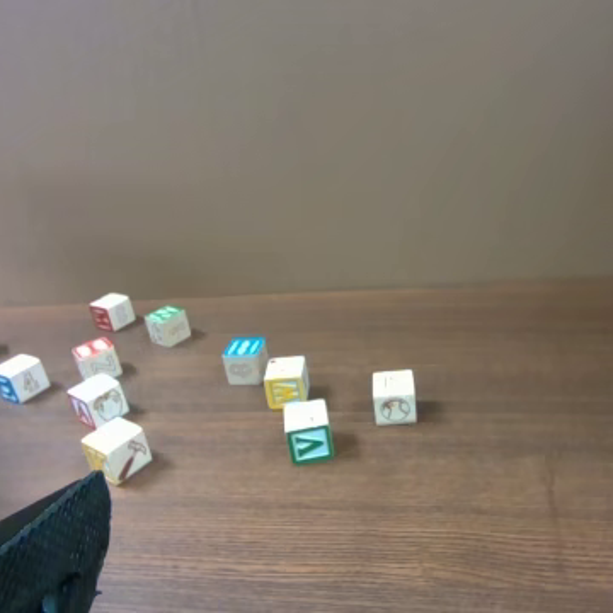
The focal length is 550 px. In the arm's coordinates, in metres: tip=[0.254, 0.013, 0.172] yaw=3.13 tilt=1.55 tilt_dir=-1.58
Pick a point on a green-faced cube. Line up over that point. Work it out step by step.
Green-faced cube: pixel (307, 431)
Going straight down, the gripper lands: below the picture
Gap right in the picture ~ -0.061 m
Gap up in the picture ~ 0.225 m
Picture right, in the arm's axes = (cos(yaw), sin(yaw)) = (cos(3.13), sin(3.13)) = (-1.000, 0.012)
Picture up, in the arm's axes = (-sin(yaw), cos(yaw)) = (-0.012, -1.000)
Move = gap right * picture right + gap up * picture up = -0.061 * (-1.000, 0.012) + 0.225 * (-0.012, -1.000) = (0.058, -0.226) m
New position = tip + move = (0.254, 0.013) + (0.058, -0.226) = (0.312, -0.213) m
Distance to move = sqrt(0.058**2 + (-0.226)**2) = 0.233 m
Lined up to begin with (within 0.02 m)? 0.233 >= 0.02, so no
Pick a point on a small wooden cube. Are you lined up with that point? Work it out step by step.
Small wooden cube: pixel (114, 445)
Going straight down, the gripper lands: below the picture
Gap right in the picture ~ -0.190 m
Gap up in the picture ~ 0.220 m
Picture right, in the arm's axes = (cos(yaw), sin(yaw)) = (cos(3.13), sin(3.13)) = (-1.000, 0.012)
Picture up, in the arm's axes = (-sin(yaw), cos(yaw)) = (-0.012, -1.000)
Move = gap right * picture right + gap up * picture up = -0.190 * (-1.000, 0.012) + 0.220 * (-0.012, -1.000) = (0.187, -0.222) m
New position = tip + move = (0.254, 0.013) + (0.187, -0.222) = (0.441, -0.209) m
Distance to move = sqrt(0.187**2 + (-0.222)**2) = 0.290 m
Lined up (within 0.02 m)? 0.290 >= 0.02, so no
